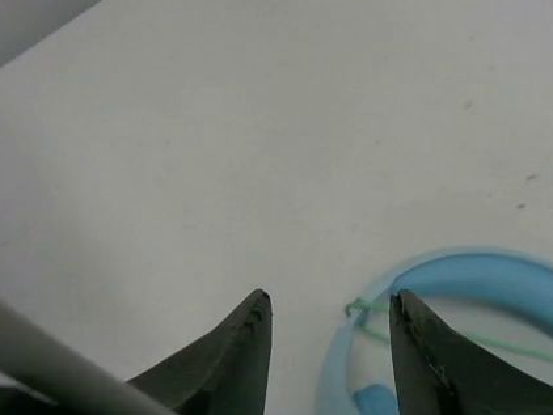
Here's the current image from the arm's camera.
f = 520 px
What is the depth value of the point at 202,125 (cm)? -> Close to 50.7cm.
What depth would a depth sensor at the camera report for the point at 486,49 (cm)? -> Estimated at 45.0cm.
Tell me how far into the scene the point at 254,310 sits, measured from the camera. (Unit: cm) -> 12.4cm, roughly.
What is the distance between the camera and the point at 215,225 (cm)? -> Maybe 43.8cm.
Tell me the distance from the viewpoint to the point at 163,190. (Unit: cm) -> It's roughly 47.7cm from the lens.
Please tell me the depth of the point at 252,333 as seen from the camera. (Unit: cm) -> Estimated at 11.2cm.
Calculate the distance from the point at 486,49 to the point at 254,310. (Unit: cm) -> roughly 41.6cm
